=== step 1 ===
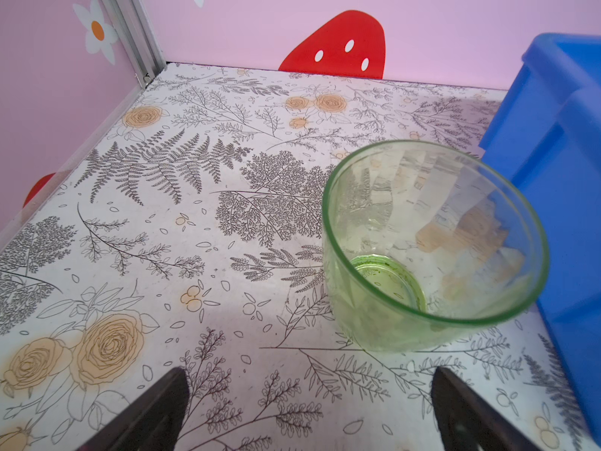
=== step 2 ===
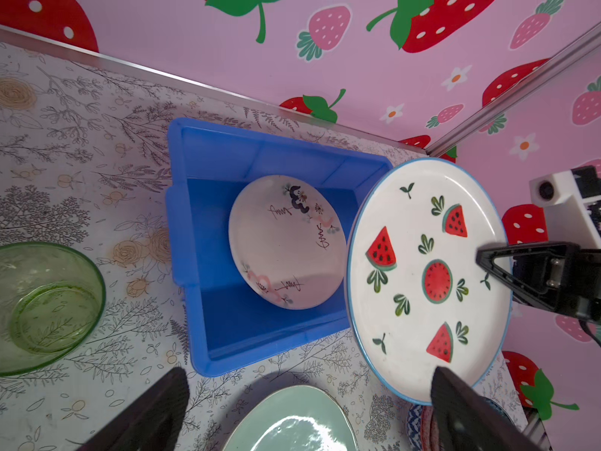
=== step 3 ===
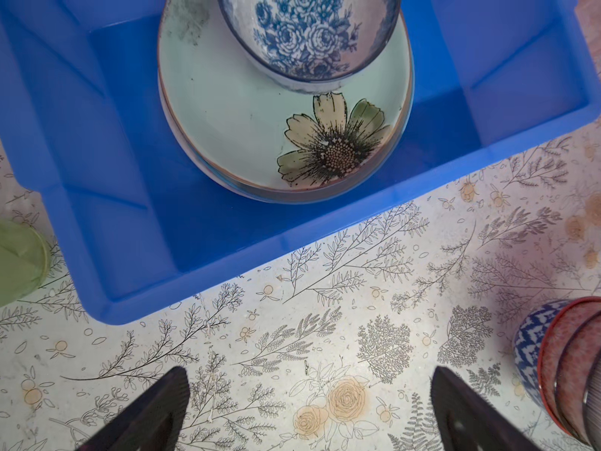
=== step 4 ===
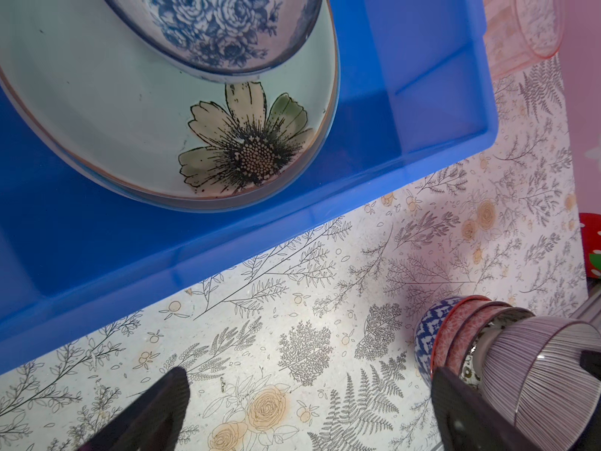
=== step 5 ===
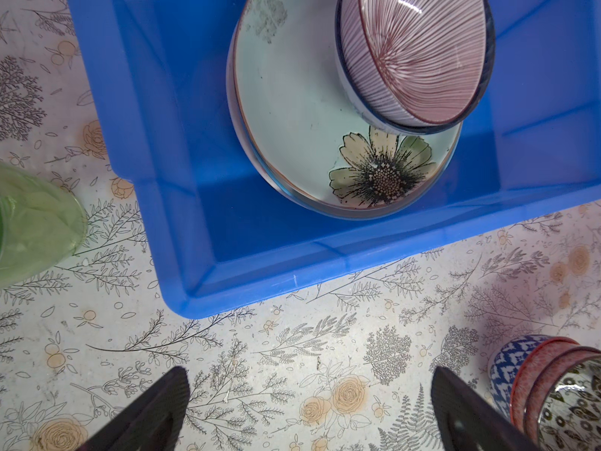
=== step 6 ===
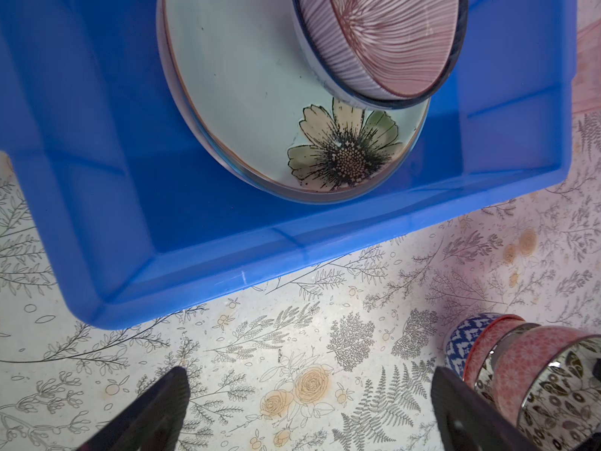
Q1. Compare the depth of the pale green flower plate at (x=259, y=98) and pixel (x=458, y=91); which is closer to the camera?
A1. the pale green flower plate at (x=259, y=98)

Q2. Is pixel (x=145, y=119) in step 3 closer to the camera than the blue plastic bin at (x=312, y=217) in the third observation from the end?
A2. no

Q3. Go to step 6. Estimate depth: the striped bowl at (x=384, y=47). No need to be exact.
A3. around 7 inches

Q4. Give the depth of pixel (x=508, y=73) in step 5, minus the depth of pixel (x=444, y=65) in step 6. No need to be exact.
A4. 4 inches

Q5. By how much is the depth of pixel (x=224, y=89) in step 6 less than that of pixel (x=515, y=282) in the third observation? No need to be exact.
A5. 4 inches

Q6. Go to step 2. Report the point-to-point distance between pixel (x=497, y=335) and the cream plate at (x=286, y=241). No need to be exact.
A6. around 11 inches

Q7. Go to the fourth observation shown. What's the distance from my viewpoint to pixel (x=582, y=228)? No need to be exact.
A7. around 19 inches

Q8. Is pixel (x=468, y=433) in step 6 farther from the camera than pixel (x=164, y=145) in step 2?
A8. no

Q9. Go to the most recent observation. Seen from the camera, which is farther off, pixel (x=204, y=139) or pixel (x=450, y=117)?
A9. pixel (x=450, y=117)

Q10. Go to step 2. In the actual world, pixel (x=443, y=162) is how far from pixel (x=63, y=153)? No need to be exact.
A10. around 16 inches

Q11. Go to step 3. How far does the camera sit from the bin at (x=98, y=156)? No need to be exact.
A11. around 7 inches

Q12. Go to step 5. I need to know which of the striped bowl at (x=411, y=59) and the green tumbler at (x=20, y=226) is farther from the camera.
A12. the striped bowl

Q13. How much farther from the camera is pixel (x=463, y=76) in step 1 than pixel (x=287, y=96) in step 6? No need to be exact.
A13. 7 inches

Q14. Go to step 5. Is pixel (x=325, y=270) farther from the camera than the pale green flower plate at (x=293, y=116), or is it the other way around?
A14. the pale green flower plate at (x=293, y=116)

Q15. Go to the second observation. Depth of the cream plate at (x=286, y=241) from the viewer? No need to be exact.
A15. around 15 inches

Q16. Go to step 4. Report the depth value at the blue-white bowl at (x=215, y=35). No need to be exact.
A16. around 7 inches

